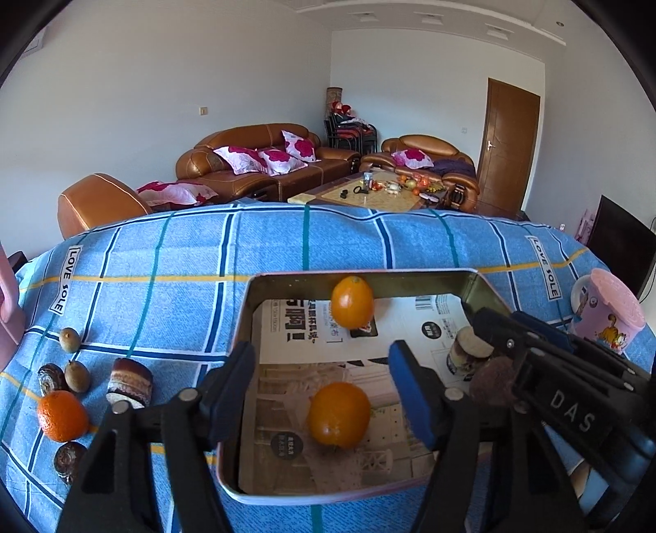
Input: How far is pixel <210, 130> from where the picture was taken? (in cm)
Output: 208.4 centimetres.
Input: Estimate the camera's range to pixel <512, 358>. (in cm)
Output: 9.8 centimetres.
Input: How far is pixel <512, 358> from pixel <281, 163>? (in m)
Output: 2.395 metres.
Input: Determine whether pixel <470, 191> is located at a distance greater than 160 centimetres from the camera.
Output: Yes.
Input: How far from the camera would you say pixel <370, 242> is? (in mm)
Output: 235 millimetres.
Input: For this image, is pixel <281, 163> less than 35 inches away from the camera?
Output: No.
